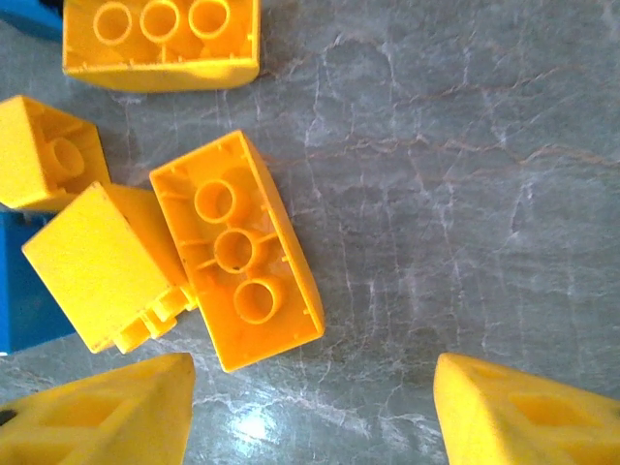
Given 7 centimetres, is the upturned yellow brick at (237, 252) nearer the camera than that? no
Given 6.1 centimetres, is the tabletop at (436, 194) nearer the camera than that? no
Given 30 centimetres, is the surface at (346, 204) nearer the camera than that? yes
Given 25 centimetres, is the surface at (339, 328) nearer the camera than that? yes
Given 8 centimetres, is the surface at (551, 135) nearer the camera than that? no
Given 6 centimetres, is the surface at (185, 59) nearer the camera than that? no
